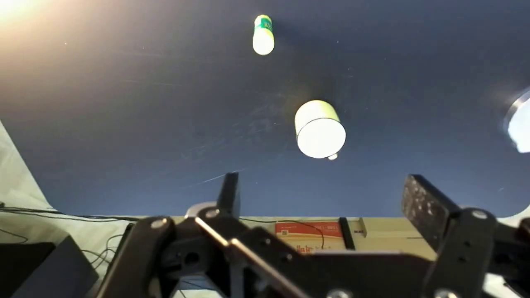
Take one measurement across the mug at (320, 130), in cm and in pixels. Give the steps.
True span ≈ 12.1 cm
Edge pixels: (320, 100), (320, 158)
Apparent span = 158 - 100 = 58 px
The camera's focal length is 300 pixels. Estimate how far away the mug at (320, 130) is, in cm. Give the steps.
Depth = focal length × true span / apparent span = 300 × 12.1 / 58 = 62.6 cm
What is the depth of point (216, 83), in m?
0.61
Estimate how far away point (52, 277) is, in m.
1.72
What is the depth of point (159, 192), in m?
0.79
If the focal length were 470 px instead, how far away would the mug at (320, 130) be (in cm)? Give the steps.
Depth = focal length × true span / apparent span = 470 × 12.1 / 58 = 98.1 cm
